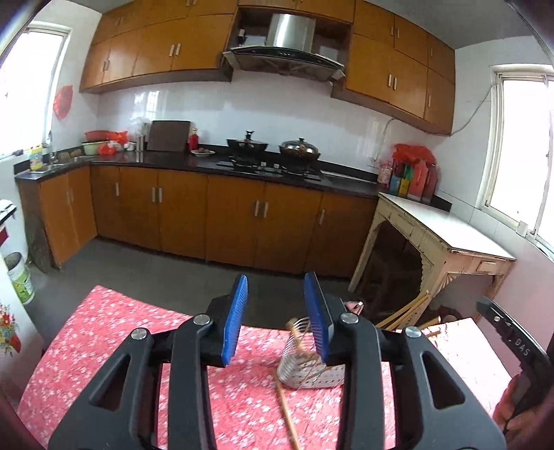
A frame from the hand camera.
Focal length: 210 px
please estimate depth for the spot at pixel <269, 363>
35.3 centimetres

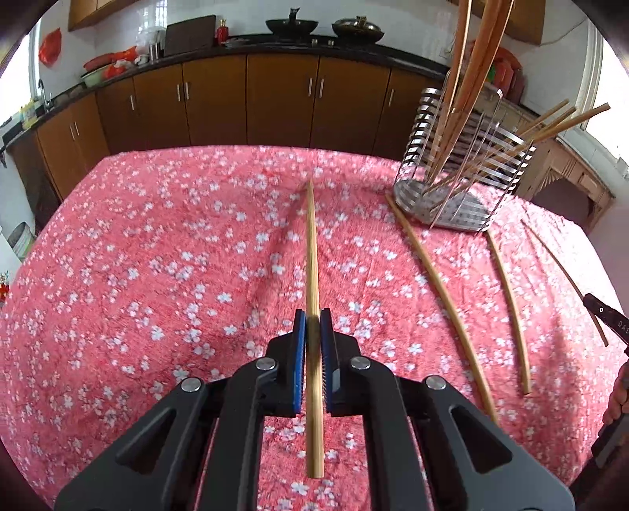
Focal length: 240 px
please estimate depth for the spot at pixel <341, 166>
30.3 centimetres

